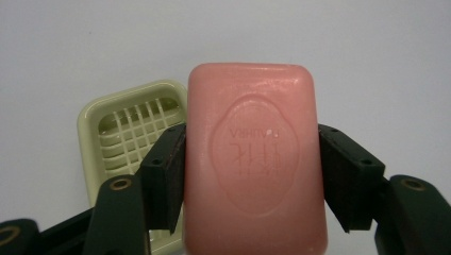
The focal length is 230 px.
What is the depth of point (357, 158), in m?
0.070
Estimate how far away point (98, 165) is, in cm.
15.9
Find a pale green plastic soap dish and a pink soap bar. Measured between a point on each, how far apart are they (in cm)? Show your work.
Pale green plastic soap dish: pixel (124, 119), depth ≈ 18.6 cm
Pink soap bar: pixel (254, 207), depth ≈ 7.6 cm
Difference in the image plane ≈ 9.6 cm
Depth difference = 18.6 - 7.6 = 11.0 cm
Straight-line distance = sqrt(difference in the image plane^2 + depth difference^2) = sqrt(9.6^2 + 11.0^2) = 14.6 cm
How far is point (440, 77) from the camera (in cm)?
24.4
